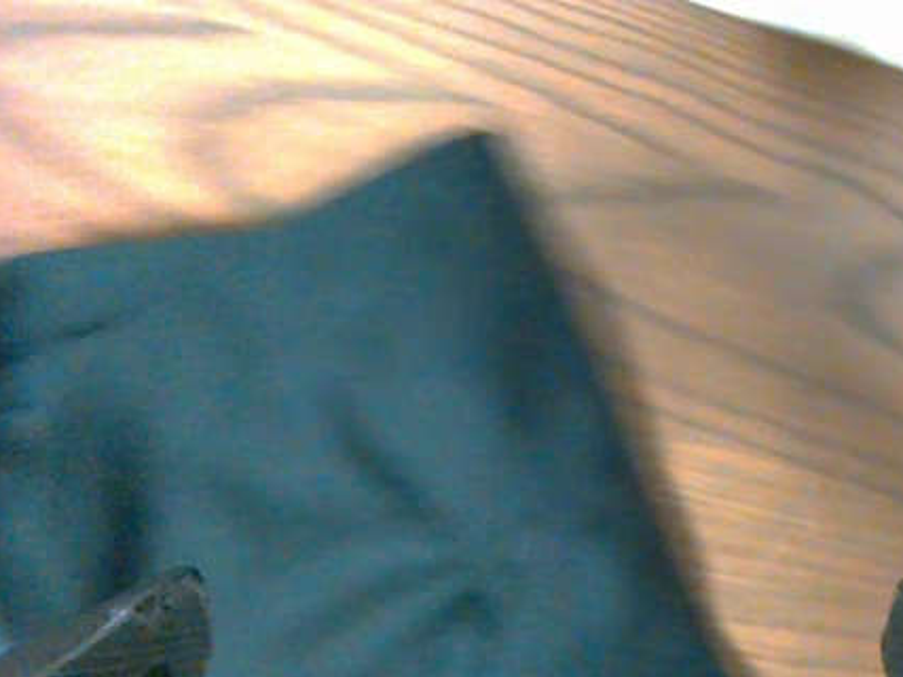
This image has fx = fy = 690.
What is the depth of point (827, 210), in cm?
25.6
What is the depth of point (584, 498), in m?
0.24
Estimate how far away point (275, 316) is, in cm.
23.7
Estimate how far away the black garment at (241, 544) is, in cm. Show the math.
Actual span: about 20.8 cm
Edges: (3, 609), (621, 441)
Apparent span = sqrt((621 - 3)^2 + (609 - 441)^2) = 640 px
Distance = focal length * actual span / apparent span = 690 * 20.8 / 640 = 22.4 cm
